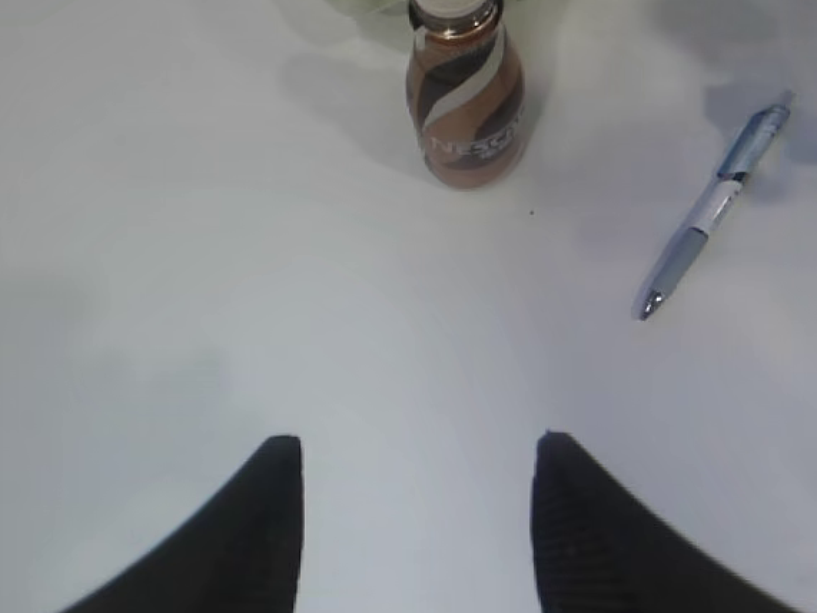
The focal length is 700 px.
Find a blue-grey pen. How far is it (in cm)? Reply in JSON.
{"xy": [710, 209], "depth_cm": 37.4}
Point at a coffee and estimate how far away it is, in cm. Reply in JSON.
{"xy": [467, 99], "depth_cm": 31.0}
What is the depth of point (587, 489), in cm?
9.7
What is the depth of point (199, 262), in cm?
41.8
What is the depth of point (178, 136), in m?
0.438
